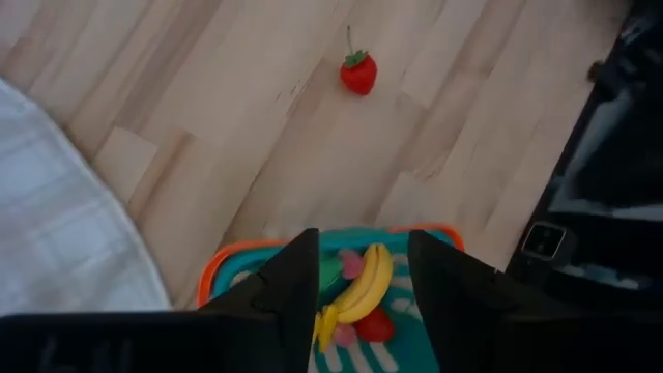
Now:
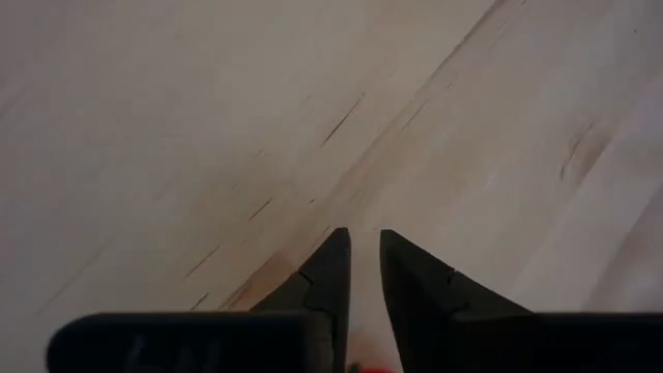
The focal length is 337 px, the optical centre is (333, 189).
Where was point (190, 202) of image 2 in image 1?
[292, 45]
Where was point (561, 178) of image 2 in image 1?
[429, 17]
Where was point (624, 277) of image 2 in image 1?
[468, 57]
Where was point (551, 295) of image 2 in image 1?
[433, 67]
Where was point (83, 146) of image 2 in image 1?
[259, 31]
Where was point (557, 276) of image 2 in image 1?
[435, 58]
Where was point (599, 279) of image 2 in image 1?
[456, 58]
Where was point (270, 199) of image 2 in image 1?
[317, 40]
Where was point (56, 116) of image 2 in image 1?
[250, 23]
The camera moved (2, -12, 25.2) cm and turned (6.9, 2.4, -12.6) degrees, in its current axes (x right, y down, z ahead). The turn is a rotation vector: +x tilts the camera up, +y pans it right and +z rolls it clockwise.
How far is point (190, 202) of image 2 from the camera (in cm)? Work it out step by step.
In image 1: (292, 45)
Lens distortion: small
Corrected for the turn = (292, 45) rotated by (-6.9, -2.4, 12.6) degrees = (307, 83)
Parallax in y = 83 - 202 = -119 px
Pixels from centre = 83 - 189 = -106 px
Depth = (focal length * move down - pixels from centre * move ahead) / parallax = (337 * (-12) - (-106) * 25.2) / (-119) = (-4044 - (-2671.2)) / (-119) = -1372.8 / (-119) = 11.5 cm
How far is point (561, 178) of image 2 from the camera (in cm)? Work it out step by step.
In image 1: (429, 17)
Lens distortion: small
Corrected for the turn = (429, 17) rotated by (-6.9, -2.4, 12.6) degrees = (439, 88)
Parallax in x = 439 - 561 = -122 px
Pixels from centre = 439 - 333 = 106 px
Depth = (focal length * move right - pixels from centre * move ahead) / parallax = (337 * 2 - 106 * 25.2) / (-122) = (674 - 2671.2) / (-122) = -1997.2 / (-122) = 16.4 cm
